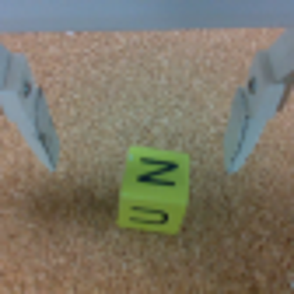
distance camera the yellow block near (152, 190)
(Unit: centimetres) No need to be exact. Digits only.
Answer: 19
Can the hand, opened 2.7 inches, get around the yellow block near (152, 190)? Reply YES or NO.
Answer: YES.
